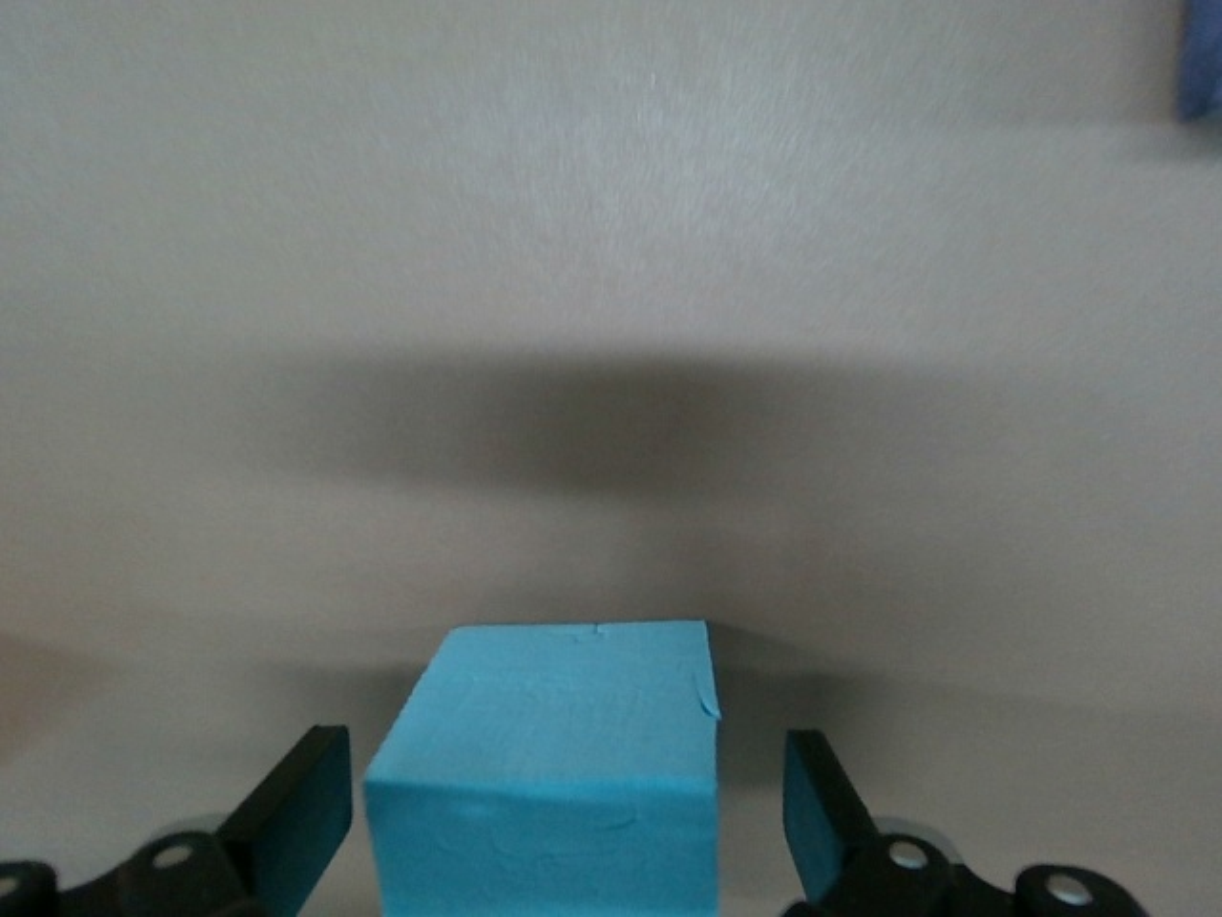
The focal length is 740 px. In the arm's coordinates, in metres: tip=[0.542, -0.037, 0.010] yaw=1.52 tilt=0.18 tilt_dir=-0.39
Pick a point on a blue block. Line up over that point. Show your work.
Blue block: pixel (541, 782)
Going straight down, the gripper lands at: (570, 746)
Offset right in the picture ≈ -0.001 m
Offset up in the picture ≈ 0.019 m (measured in the arm's xy plane; from this camera angle, the point appears below the landing spot)
Picture right, in the arm's axes = (cos(yaw), sin(yaw)) = (cos(1.52), sin(1.52)) = (0.051, 0.999)
Picture up, in the arm's axes = (-sin(yaw), cos(yaw)) = (-0.999, 0.051)
Move = offset right × picture right + offset up × picture up = -0.001 × (0.051, 0.999) + 0.019 × (-0.999, 0.051) = (-0.019, 0.000) m
Target = tip + move = (0.542, -0.037) + (-0.019, 0.000) = (0.523, -0.037) m
Length of the move = √((-0.019)² + 0.000²) = 0.019 m
Already lined up (within 0.02 m)? 0.019 < 0.02, so yes
